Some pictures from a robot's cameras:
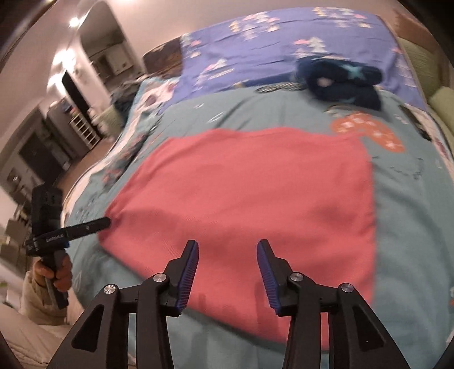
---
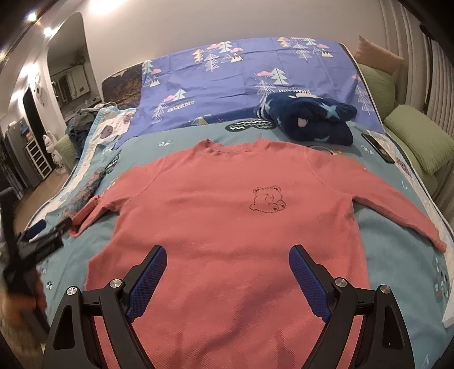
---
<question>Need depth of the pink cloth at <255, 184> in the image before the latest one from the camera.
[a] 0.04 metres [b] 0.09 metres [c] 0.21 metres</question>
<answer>[c] 0.21 metres</answer>
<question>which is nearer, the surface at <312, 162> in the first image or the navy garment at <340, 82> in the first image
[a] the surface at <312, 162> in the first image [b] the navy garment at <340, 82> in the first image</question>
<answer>[a] the surface at <312, 162> in the first image</answer>
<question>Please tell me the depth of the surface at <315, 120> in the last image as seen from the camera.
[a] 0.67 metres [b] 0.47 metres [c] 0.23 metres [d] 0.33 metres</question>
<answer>[d] 0.33 metres</answer>
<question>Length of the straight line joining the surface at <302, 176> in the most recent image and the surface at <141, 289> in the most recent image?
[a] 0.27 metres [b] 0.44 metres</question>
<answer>[a] 0.27 metres</answer>
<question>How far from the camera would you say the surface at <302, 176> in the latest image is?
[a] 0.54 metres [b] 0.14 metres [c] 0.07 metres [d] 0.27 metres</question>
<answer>[d] 0.27 metres</answer>
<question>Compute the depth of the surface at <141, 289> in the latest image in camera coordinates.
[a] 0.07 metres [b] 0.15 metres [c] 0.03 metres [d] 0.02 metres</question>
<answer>[a] 0.07 metres</answer>
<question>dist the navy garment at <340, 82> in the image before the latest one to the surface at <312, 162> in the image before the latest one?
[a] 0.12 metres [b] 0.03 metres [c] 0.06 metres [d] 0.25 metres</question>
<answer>[d] 0.25 metres</answer>
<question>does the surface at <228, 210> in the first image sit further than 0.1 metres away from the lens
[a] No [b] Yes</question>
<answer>[b] Yes</answer>
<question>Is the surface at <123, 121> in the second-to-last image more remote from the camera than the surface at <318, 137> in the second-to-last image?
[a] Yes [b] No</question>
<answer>[a] Yes</answer>
